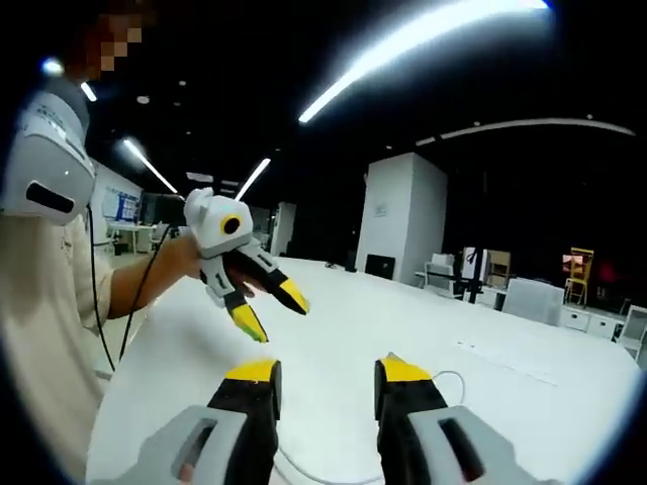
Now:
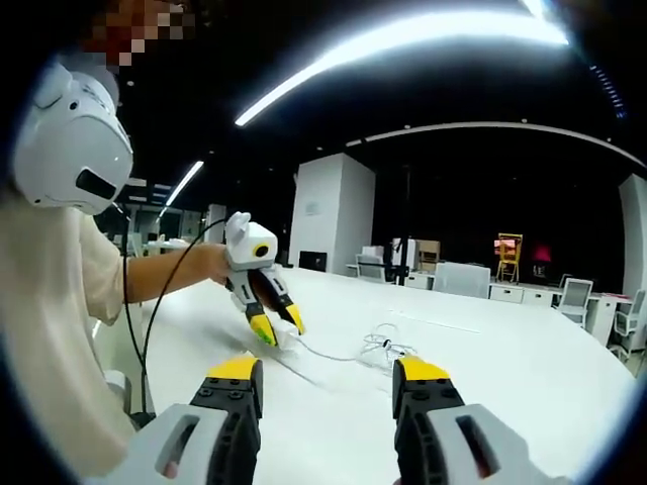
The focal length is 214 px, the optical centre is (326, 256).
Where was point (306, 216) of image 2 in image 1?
[375, 218]
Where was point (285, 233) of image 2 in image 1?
[354, 235]
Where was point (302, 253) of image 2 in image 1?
[370, 256]
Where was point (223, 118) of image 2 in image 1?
[289, 116]
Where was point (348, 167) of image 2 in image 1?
[418, 167]
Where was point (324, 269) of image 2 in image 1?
[390, 275]
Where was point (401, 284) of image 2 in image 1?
[471, 300]
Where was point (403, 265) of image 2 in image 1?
[476, 279]
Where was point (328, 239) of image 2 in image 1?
[397, 244]
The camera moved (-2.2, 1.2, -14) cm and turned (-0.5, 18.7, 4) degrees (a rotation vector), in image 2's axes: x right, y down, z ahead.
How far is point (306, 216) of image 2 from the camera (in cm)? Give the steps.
Same point in image 1: (375, 218)
Lens distortion: small
With the camera's turn undone = (375, 218) rotated by (0.5, -18.7, -4) degrees = (302, 216)
Shift in x = 302 - 306 = -4 px, too small to triangulate
Depth ≈ 347.1 cm
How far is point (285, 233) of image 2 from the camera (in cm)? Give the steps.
Same point in image 1: (354, 235)
Lens distortion: small
With the camera's turn undone = (354, 235) rotated by (0.5, -18.7, -4) degrees = (282, 233)
Shift in x = 282 - 285 = -3 px, too small to triangulate
Depth ≈ 391.3 cm
